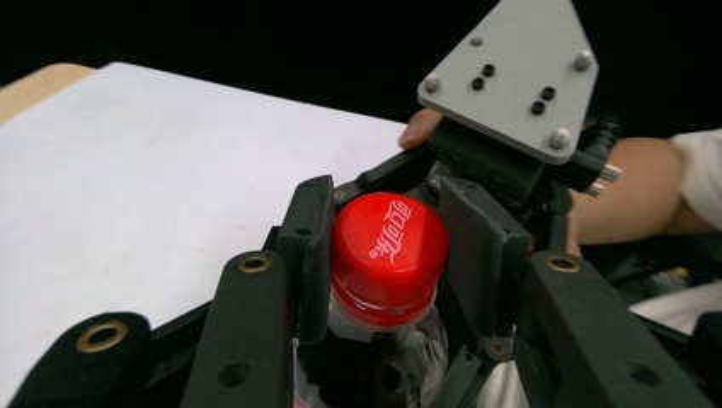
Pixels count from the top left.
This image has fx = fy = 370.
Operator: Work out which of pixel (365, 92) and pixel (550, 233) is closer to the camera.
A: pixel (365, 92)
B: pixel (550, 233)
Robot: B
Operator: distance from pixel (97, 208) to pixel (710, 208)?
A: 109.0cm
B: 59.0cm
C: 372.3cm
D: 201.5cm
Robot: B
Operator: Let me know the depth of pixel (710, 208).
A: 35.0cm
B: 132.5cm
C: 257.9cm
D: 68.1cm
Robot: A
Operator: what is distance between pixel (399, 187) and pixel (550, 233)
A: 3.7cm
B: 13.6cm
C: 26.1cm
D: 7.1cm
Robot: D
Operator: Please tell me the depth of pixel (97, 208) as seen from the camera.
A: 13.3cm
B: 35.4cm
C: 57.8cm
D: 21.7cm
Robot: B
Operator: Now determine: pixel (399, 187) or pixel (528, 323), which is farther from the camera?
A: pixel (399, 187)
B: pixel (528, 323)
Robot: A
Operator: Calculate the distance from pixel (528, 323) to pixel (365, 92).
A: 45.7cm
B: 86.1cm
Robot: B
